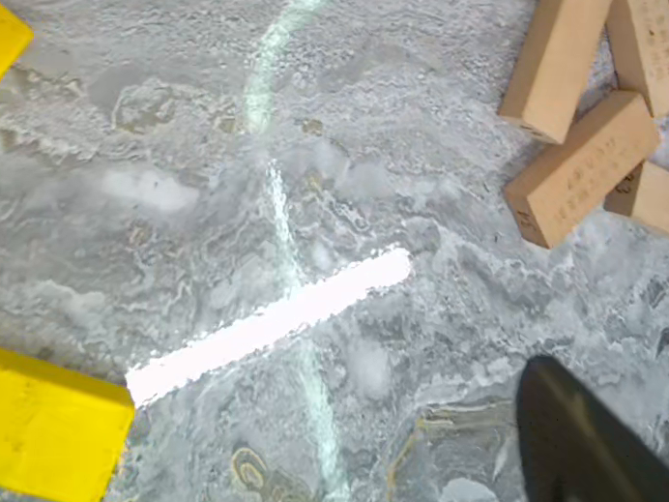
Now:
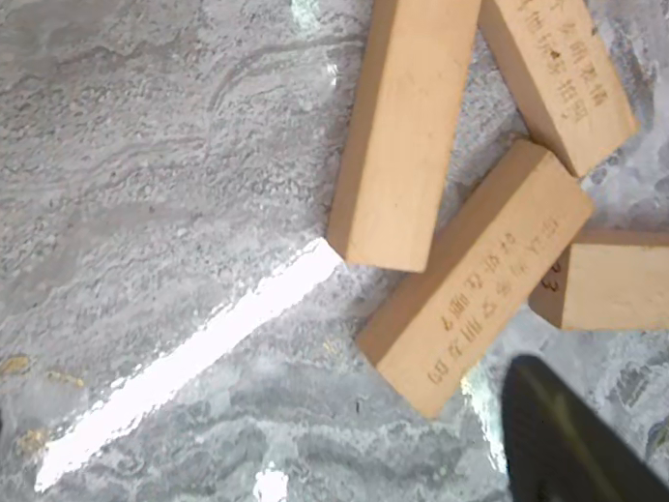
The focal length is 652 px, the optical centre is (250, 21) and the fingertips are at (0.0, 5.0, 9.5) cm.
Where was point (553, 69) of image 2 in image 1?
[649, 41]
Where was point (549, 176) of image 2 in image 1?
[637, 111]
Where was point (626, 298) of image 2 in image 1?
out of view
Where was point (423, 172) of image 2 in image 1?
[572, 81]
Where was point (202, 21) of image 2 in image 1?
out of view
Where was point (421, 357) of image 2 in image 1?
[550, 203]
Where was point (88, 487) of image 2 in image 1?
[335, 230]
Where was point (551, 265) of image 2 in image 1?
[628, 173]
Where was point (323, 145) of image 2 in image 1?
[506, 52]
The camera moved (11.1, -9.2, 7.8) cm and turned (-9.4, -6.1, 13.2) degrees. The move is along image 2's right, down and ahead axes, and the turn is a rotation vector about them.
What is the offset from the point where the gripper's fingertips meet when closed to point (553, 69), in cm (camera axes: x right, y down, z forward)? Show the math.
Same point in image 1: (649, 41)
Lens distortion: small
Corrected for the turn = (649, 41) rotated by (9.4, 6.1, -13.2) degrees = (741, -178)
Disparity in y = -178 - 69 = -247 px
Pixels from centre = -178 - 21 = -199 px
Depth = (focal length * move down - pixels from centre * move ahead) / disparity = (652 * (-9.2) - (-199) * 7.8) / (-247) = (-5998.4 - (-1552.2)) / (-247) = -4446.2 / (-247) = 18.0 cm
Right of the camera = (x - centre x) * depth / focal length = (553 - 250) * 18.0 / 652 = 8.4 cm
Down from the camera = (y - centre y) * depth / focal length = (69 - 21) * 18.0 / 652 = 1.3 cm
From the fingertips = (right, down, depth) - fingertips = (8.4, 1.3, 18.0) - (0.0, 5.0, 9.5) = (8.4, -3.7, 8.5) cm
Between the fingers? no
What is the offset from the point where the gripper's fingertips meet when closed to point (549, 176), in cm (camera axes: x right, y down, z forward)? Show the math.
Same point in image 1: (637, 111)
Lens distortion: small
Corrected for the turn = (637, 111) rotated by (9.4, 6.1, -13.2) degrees = (737, -99)
Disparity in y = -99 - 176 = -275 px
Pixels from centre = -99 - 21 = -120 px
Depth = (focal length * move down - pixels from centre * move ahead) / disparity = (652 * (-9.2) - (-120) * 7.8) / (-275) = (-5998.4 - (-936)) / (-275) = -5062.4 / (-275) = 18.4 cm
Right of the camera ~ 8.4 cm
Down from the camera ~ 4.1 cm
From the fingertips = (right, down, depth) - fingertips = (8.4, 4.1, 18.4) - (0.0, 5.0, 9.5) = (8.4, -0.9, 8.9) cm
Between the fingers? no
